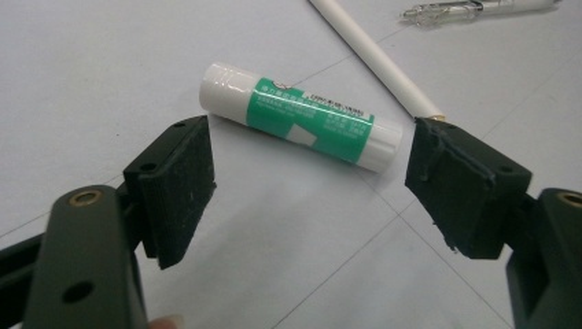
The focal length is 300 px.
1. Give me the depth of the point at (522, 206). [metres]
0.075 metres
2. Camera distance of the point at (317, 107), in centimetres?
13.6 centimetres
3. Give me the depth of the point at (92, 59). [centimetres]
17.3 centimetres
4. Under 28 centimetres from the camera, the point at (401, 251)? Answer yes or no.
Yes
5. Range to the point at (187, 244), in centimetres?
8.7 centimetres
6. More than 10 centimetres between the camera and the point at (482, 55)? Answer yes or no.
Yes
